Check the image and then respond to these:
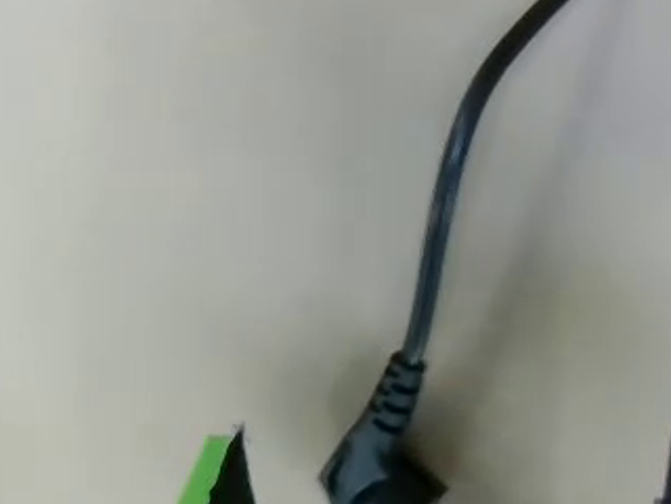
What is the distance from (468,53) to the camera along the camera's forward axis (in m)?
0.232

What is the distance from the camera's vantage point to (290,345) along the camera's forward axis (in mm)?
257

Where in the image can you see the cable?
[472,118]

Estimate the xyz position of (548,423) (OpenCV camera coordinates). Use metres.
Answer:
(0.068, 0.056, 0.237)

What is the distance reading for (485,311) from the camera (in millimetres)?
239

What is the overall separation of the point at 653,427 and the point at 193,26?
0.206 metres

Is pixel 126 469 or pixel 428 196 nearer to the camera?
pixel 428 196

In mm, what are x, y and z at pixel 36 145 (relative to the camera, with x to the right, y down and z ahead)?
(-116, -40, 277)

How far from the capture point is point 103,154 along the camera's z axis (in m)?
0.269

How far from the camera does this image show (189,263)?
10.38 inches

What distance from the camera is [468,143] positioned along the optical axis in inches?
8.94

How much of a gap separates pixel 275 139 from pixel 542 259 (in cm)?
9.5

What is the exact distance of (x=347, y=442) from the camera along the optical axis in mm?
240

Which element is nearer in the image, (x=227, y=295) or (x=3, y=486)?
(x=227, y=295)

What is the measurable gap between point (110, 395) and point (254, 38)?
14.1cm

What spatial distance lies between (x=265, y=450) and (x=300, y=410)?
21mm

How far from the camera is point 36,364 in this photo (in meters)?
0.286

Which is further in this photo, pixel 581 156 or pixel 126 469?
pixel 126 469
